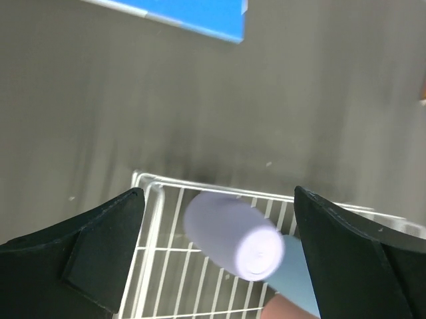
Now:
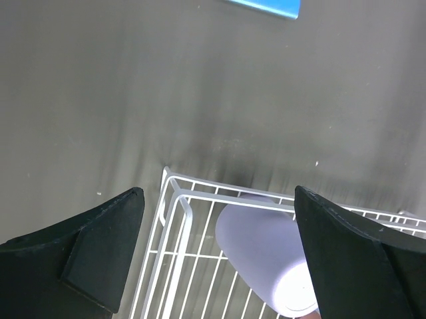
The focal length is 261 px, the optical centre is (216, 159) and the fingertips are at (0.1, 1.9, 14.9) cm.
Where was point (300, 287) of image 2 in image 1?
[257, 252]
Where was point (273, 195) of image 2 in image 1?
[234, 192]
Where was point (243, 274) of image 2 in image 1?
[212, 254]
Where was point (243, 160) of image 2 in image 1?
[205, 163]
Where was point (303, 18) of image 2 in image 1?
[246, 42]
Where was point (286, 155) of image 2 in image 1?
[243, 157]
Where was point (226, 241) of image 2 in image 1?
[194, 229]
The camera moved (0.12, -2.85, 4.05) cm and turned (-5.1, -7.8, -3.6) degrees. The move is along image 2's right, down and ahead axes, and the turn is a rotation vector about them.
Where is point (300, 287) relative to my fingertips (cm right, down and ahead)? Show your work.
Same point in image 1: (257, 252)
Lens distortion: small
Corrected for the turn = (257, 252) rotated by (5.1, 7.8, 3.6) degrees = (287, 232)
Disparity in y = 232 - 287 = -55 px
Pixels from centre = 232 - 159 = 73 px
Depth = (focal length · move down - pixels from centre · move ahead) / disparity = (261 · (-2.85) - 73 · 4.05) / (-55) = (-743.85 - 295.65) / (-55) = -1039.5 / (-55) = 18.9 cm
Right of the camera ≈ 6.2 cm
Down from the camera ≈ 9.4 cm
Offset = (right, down, depth) - fingertips = (6.2, 9.4, 18.9) - (0.1, 1.9, 14.9) = (6.1, 7.5, 4.0) cm
Would the fingertips close on that exact spot? no
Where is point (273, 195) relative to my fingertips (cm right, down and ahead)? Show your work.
Same point in image 1: (234, 192)
Lens distortion: small
Corrected for the turn = (234, 192) rotated by (5.1, 7.8, 3.6) degrees = (269, 171)
Disparity in y = 171 - 195 = -24 px
Pixels from centre = 171 - 159 = 12 px
Depth = (focal length · move down - pixels from centre · move ahead) / disparity = (261 · (-2.85) - 12 · 4.05) / (-24) = (-743.85 - 48.6) / (-24) = -792.45 / (-24) = 33.0 cm
Right of the camera = (x - centre x) · depth / focal length = (273 - 216) · 33.0 / 261 = 7.2 cm
Down from the camera = (y - centre y) · depth / focal length = (195 - 159) · 33.0 / 261 = 4.6 cm
Offset = (right, down, depth) - fingertips = (7.2, 4.6, 33.0) - (0.1, 1.9, 14.9) = (7.1, 2.7, 18.1) cm
Would the fingertips close on that exact spot? no
